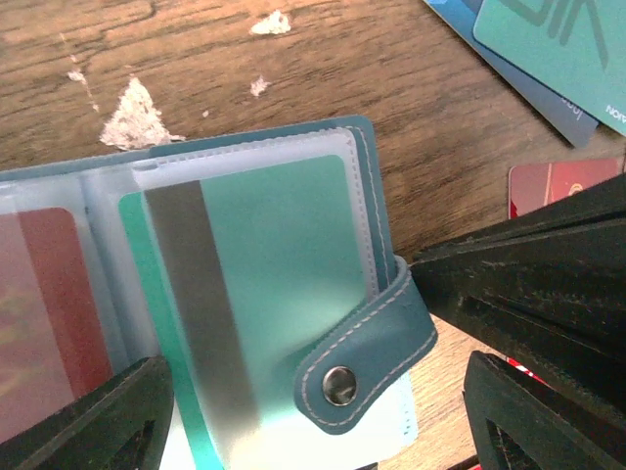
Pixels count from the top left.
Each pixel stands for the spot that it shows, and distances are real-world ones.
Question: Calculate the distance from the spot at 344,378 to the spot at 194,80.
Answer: 8.3 cm

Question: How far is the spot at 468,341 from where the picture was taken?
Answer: 13.3 cm

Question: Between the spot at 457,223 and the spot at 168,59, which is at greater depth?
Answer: The spot at 457,223

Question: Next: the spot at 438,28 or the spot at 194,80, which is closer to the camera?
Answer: The spot at 194,80

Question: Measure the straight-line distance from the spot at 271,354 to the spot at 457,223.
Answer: 7.3 cm

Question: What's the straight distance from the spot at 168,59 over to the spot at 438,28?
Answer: 7.8 cm

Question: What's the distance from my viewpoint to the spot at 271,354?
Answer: 9.8 cm

